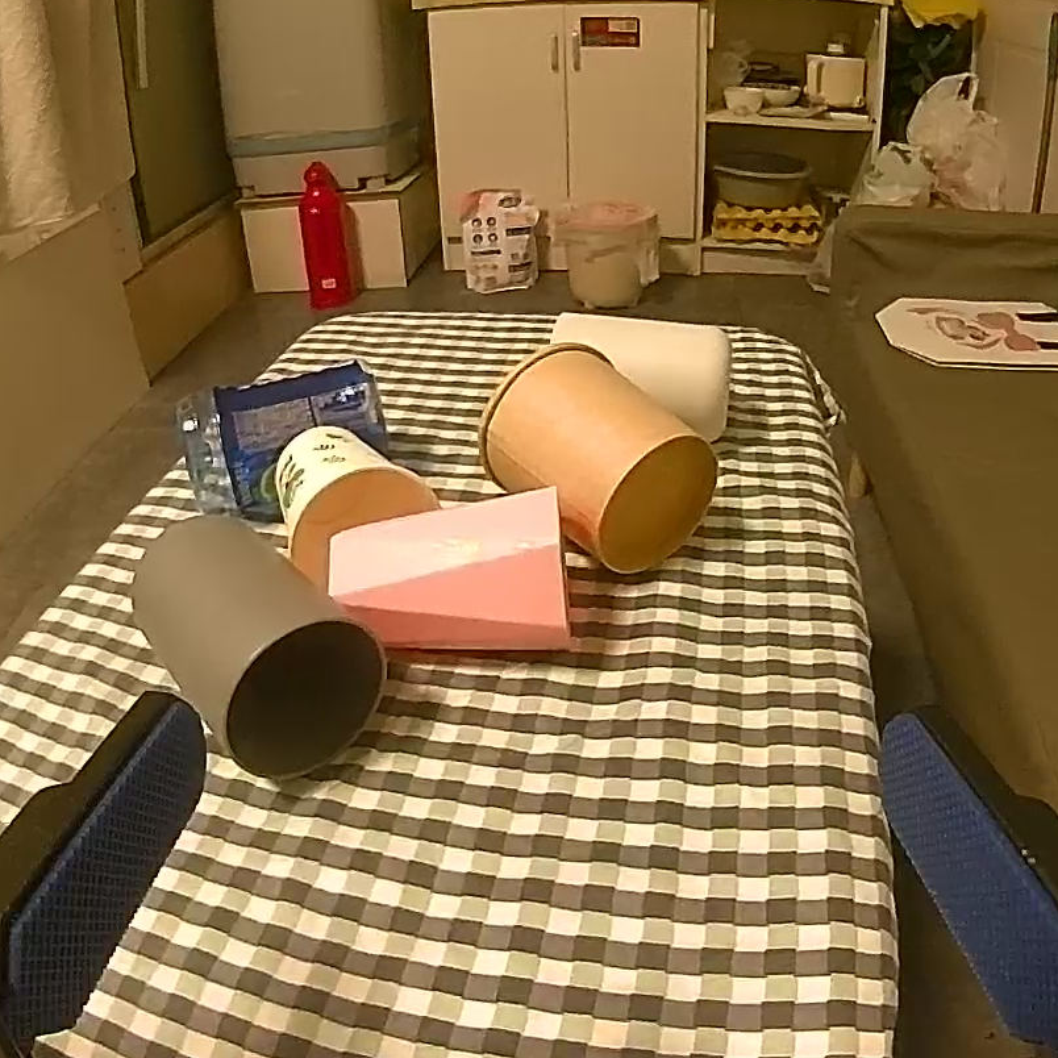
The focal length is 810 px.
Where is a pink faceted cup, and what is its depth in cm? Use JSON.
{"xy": [455, 573], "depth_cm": 30.7}
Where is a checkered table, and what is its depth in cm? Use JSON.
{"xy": [548, 902], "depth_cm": 23.7}
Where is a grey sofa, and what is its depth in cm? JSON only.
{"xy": [1029, 505], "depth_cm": 73.0}
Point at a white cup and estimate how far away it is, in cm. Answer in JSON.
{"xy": [659, 362], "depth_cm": 44.1}
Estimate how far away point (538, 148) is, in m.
1.987
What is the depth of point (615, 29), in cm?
180.0
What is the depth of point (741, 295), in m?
1.993
